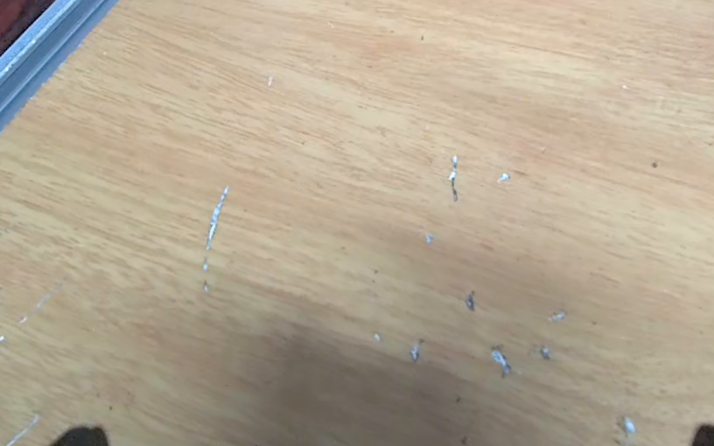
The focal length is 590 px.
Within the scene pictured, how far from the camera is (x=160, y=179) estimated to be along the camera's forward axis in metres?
0.220

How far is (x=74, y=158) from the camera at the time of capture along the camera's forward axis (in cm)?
22.7

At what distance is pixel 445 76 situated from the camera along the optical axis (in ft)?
0.777

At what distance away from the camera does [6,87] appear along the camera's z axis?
30.6 cm

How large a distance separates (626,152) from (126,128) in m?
0.192

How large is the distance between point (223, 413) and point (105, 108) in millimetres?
127

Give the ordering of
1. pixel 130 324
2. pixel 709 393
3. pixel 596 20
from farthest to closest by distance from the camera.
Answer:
1. pixel 596 20
2. pixel 130 324
3. pixel 709 393

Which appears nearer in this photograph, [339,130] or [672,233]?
[672,233]

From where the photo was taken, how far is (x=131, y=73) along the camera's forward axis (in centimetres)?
24.8

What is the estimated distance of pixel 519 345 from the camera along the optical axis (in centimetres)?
18.2

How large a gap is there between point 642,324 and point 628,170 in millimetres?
55

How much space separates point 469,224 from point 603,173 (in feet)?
0.176

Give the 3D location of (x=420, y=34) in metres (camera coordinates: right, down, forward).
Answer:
(0.029, -0.078, 0.249)

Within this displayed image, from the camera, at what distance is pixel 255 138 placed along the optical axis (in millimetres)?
227

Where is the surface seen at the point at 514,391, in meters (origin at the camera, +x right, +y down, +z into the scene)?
(0.046, 0.044, 0.176)

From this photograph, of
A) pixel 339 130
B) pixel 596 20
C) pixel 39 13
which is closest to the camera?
pixel 339 130

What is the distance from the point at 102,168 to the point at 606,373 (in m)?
0.184

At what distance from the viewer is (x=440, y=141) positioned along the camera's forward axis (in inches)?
8.70

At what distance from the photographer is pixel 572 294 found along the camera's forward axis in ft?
0.619

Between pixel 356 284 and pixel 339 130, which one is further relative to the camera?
pixel 339 130

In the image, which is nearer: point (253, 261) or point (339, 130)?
point (253, 261)

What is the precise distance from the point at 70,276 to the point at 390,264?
0.346 ft

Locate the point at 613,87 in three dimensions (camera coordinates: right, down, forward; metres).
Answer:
(0.105, -0.052, 0.229)
